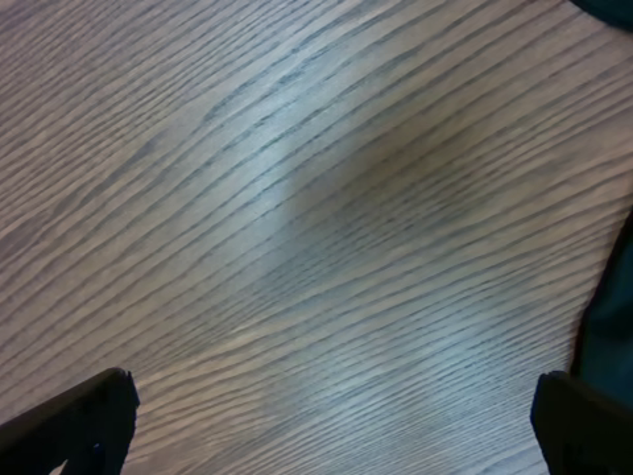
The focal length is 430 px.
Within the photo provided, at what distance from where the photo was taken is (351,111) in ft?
0.73

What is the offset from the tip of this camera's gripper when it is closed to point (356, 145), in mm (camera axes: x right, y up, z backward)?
(18, 84, -134)

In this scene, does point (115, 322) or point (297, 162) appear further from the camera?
point (115, 322)

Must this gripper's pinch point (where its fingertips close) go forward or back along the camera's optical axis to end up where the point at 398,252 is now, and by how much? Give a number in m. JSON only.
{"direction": "forward", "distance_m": 0.150}

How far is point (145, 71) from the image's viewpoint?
0.23 m

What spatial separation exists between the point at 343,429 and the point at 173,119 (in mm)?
220

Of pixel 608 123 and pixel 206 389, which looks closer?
pixel 608 123

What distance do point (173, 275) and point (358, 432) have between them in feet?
0.52

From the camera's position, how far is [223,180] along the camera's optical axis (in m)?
0.24

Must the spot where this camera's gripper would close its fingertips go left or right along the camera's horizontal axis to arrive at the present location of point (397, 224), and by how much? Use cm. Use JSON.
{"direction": "right", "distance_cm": 4.2}

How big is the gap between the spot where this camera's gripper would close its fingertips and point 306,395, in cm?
19.6

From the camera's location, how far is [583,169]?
8.77 inches

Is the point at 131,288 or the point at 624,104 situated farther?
the point at 131,288

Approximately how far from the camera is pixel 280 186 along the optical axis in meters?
0.24

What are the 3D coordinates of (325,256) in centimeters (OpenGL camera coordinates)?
(0.5, -1.1, -24.9)

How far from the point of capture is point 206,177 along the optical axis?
0.24 meters

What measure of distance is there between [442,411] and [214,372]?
150 mm

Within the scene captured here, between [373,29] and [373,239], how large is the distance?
0.11 metres

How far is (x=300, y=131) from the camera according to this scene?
0.23 m

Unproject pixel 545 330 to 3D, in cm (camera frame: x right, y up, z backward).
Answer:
(13.8, -5.6, -25.2)

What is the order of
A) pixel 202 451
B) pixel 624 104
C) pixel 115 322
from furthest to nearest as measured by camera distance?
pixel 202 451 → pixel 115 322 → pixel 624 104

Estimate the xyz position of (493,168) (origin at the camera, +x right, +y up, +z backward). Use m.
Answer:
(0.096, 0.037, -0.226)

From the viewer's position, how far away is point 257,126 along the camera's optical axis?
23.0 cm

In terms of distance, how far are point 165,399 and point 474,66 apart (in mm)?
275

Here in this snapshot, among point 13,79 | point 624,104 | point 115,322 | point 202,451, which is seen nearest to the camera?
point 624,104

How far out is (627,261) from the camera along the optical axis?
0.23 metres

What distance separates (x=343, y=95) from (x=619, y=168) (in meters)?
0.15
